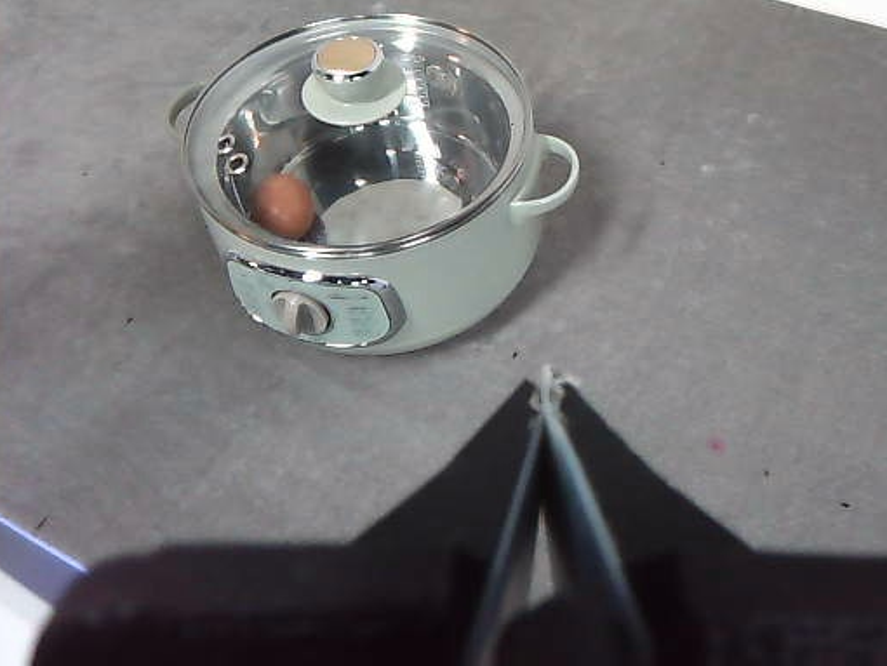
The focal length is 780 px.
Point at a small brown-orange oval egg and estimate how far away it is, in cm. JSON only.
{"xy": [287, 204], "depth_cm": 57.2}
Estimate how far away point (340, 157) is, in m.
0.630
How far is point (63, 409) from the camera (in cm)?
55.3
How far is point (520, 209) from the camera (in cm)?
52.1
